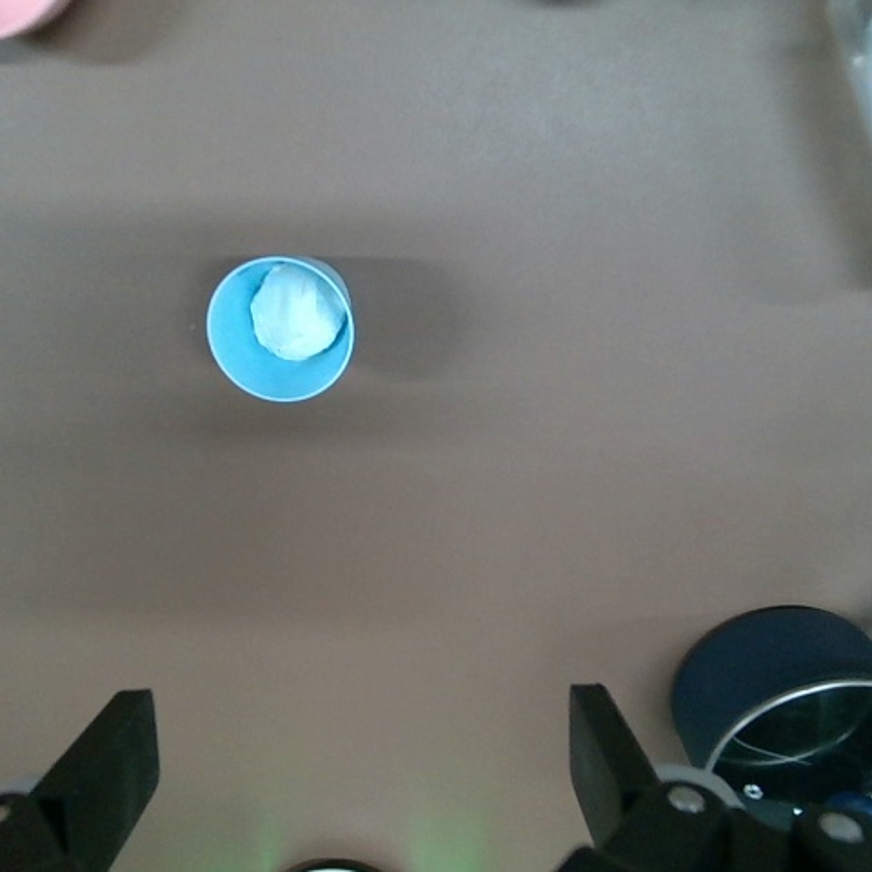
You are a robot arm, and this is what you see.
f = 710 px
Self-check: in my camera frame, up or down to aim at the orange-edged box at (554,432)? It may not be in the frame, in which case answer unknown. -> unknown
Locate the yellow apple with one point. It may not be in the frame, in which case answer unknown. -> unknown
